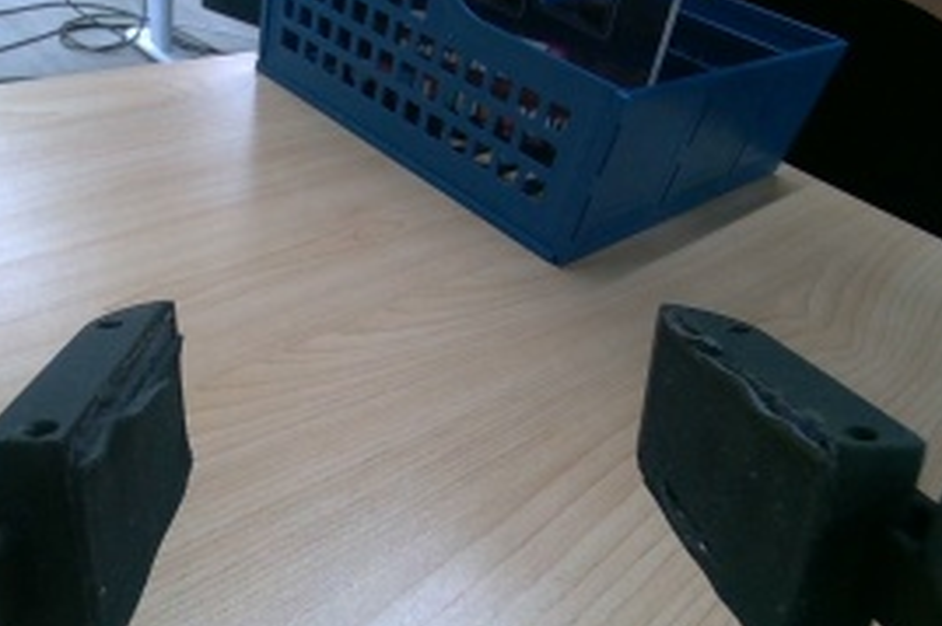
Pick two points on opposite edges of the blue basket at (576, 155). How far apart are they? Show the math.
Physical span ≈ 32.8 cm
Edge pixels: (284, 87), (797, 129)
Apparent span = √((797 - 284)² + (129 - 87)²) = 515 px
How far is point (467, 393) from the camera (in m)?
0.294
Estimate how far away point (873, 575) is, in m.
0.075
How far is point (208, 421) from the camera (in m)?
0.260
